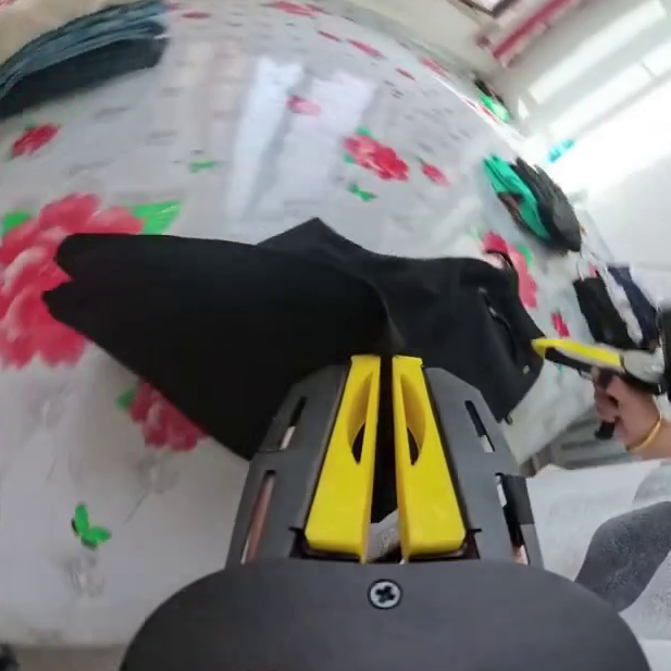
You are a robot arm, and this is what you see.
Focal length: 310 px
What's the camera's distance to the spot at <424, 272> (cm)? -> Roughly 36.2 cm.
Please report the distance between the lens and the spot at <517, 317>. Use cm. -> Somewhere near 39.0 cm.
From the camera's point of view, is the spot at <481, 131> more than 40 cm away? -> Yes.
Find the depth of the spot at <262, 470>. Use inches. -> 3.0 in, roughly.
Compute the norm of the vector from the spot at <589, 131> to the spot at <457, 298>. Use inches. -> About 56.1 in, straight-line.
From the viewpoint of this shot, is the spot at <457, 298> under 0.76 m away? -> Yes.
